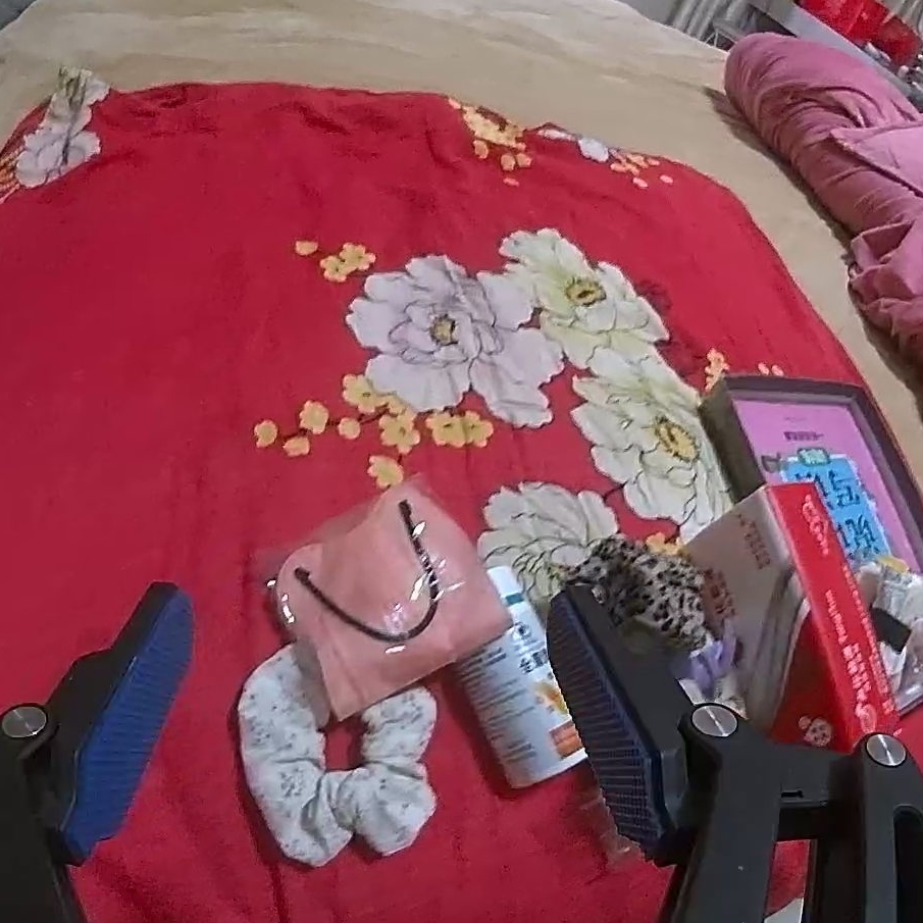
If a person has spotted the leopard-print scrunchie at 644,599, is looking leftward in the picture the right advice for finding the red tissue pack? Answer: No.
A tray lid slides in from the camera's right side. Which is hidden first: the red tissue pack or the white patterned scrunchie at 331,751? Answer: The red tissue pack.
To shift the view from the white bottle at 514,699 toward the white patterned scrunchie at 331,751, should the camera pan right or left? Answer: Left.
